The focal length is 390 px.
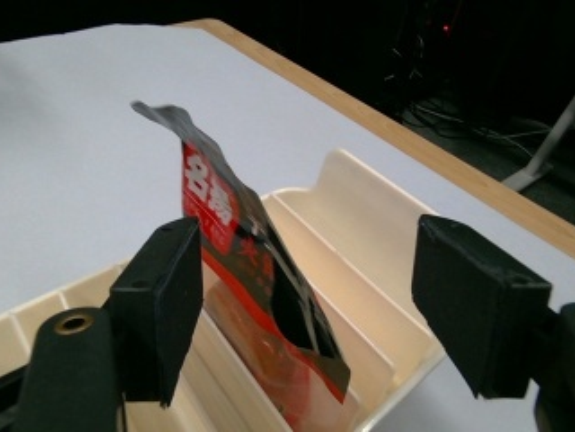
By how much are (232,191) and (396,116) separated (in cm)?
175.1

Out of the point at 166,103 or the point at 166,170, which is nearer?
the point at 166,170

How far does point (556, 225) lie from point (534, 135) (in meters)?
1.635

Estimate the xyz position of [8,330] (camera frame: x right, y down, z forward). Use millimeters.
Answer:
(-132, 54, 179)

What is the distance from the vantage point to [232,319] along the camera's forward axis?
0.539ft

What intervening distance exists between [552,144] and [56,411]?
1.761 m

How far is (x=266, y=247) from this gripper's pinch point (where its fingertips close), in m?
0.019

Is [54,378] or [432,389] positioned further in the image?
[432,389]

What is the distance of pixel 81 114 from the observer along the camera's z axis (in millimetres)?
395

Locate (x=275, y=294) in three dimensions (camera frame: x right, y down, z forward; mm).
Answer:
(-4, 26, 131)

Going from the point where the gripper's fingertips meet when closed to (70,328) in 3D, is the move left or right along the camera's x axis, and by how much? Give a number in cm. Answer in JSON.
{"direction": "left", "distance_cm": 4.1}

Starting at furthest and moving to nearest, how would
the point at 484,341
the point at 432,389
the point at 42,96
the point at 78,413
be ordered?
1. the point at 42,96
2. the point at 432,389
3. the point at 484,341
4. the point at 78,413

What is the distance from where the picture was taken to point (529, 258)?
32.0 cm

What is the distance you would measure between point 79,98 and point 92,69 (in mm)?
70

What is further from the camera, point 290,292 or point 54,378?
point 290,292

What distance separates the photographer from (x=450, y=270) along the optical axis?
84 mm

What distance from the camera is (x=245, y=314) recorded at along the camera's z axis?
15.4 centimetres

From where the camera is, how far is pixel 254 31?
5.138 feet

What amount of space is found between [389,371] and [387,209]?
0.091 m

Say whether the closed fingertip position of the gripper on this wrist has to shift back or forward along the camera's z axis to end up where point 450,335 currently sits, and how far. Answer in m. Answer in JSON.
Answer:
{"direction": "back", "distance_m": 0.029}

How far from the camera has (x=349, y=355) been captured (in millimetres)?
187

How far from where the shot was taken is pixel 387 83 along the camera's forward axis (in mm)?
1671

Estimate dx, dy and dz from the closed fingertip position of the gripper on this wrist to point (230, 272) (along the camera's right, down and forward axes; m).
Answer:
(-0.027, 0.015, 0.038)

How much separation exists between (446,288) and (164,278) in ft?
0.192

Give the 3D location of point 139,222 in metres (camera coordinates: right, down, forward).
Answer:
(-0.115, 0.005, 0.300)

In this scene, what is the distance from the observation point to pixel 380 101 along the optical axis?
5.496 feet

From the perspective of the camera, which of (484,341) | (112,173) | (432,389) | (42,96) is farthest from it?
(42,96)
